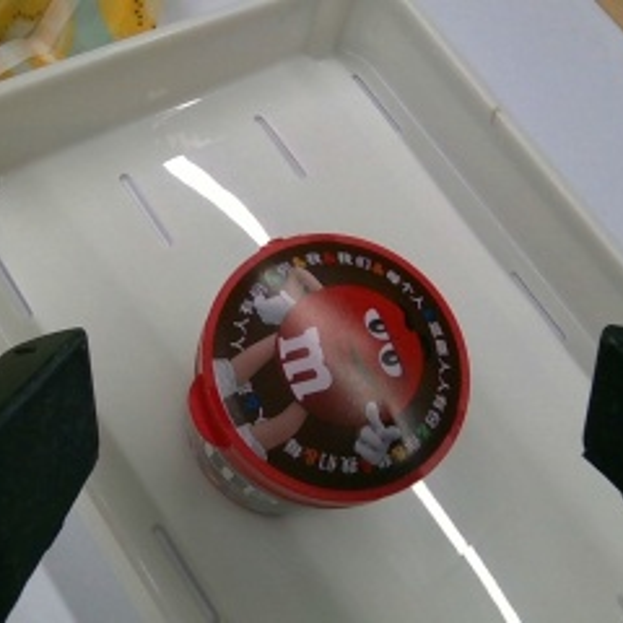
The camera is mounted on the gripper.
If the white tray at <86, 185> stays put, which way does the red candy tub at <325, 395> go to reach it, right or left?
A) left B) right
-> A
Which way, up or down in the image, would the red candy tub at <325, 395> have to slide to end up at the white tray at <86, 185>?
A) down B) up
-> B
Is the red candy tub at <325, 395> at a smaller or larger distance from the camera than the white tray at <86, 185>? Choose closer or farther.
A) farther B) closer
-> B
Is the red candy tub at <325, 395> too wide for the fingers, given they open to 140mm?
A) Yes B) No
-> B
